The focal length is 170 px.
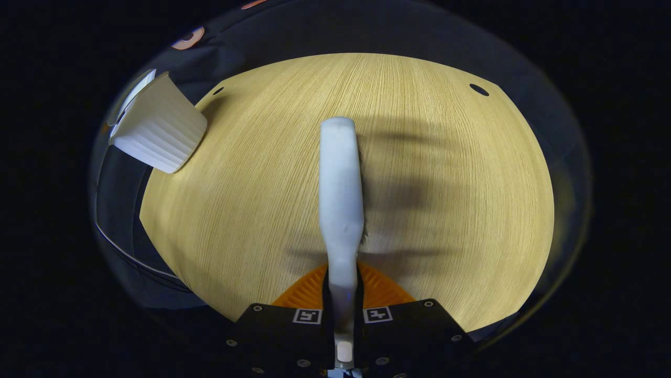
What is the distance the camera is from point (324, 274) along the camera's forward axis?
0.393 ft

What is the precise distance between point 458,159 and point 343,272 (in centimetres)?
18.7

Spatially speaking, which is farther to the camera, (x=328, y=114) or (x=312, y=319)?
(x=328, y=114)

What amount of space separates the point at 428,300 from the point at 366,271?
0.060 meters

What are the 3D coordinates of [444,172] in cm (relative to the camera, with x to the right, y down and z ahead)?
(12.0, -2.6, 15.8)

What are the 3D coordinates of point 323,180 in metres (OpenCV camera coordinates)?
(-0.010, -0.011, 0.130)

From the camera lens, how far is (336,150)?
13.7 cm

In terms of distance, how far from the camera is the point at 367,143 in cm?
18.2

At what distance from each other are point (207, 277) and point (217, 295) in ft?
0.114

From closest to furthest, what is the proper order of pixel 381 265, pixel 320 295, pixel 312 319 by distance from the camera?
pixel 312 319 → pixel 320 295 → pixel 381 265

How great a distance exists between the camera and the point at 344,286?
103 millimetres

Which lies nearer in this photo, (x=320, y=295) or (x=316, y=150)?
(x=320, y=295)

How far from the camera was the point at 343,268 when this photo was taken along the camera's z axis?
0.109 metres

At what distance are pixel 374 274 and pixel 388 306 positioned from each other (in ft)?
0.151

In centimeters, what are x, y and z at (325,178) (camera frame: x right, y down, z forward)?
(-0.8, -1.3, 13.0)

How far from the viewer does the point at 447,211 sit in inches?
5.78

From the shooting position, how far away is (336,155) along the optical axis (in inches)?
5.33

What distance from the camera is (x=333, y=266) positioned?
11.1 cm

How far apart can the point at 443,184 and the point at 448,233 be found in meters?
0.060

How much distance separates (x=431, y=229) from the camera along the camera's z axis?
145mm

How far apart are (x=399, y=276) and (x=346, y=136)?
0.522 feet

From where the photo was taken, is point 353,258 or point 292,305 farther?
point 353,258

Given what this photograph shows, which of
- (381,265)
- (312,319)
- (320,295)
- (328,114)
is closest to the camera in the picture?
(312,319)
